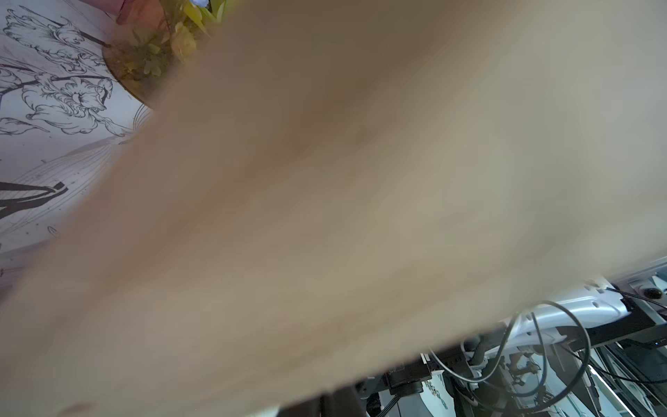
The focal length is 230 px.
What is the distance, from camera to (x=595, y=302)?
0.927 feet

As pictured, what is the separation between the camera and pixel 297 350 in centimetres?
11.7

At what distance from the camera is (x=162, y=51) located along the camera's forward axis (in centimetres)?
32.9

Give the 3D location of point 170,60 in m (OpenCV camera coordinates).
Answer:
(-0.218, -0.194, 0.336)

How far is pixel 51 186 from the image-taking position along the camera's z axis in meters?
0.223

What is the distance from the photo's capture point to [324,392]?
69 mm

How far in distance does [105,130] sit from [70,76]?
0.073 m

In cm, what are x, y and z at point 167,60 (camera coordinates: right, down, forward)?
(-22.2, -19.3, 33.5)

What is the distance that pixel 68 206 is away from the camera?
22.6 cm

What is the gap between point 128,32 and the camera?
32.0cm

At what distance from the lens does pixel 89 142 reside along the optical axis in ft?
0.885

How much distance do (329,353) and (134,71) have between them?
1.453ft

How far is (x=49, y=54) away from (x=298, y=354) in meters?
0.430

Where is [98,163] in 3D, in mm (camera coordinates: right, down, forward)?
(-256, -44, 267)

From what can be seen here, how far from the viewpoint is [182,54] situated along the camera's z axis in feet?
1.090
